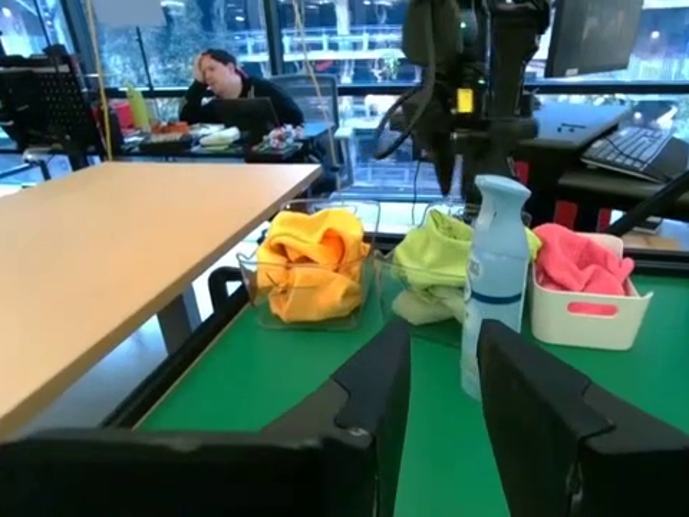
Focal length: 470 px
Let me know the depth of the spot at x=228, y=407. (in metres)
Around 0.513 metres
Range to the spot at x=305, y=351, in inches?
Around 23.4 inches
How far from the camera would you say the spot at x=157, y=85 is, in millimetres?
Around 3712 millimetres
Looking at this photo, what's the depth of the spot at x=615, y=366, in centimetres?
Around 51.9 centimetres
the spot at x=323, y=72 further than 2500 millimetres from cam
Yes
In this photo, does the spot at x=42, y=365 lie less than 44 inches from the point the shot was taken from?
Yes
